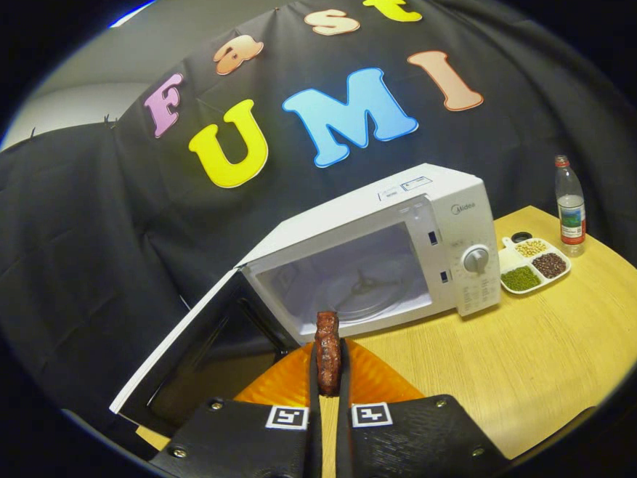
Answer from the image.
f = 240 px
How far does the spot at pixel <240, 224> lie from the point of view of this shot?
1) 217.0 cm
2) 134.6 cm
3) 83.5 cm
3
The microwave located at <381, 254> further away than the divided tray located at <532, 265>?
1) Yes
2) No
1
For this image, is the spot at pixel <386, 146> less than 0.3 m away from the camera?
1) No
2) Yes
1
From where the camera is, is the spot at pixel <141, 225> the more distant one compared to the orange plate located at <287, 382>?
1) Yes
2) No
1
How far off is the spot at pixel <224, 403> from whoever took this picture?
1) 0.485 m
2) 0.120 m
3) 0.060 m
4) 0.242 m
3
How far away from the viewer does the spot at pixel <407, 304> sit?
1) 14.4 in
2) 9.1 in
1
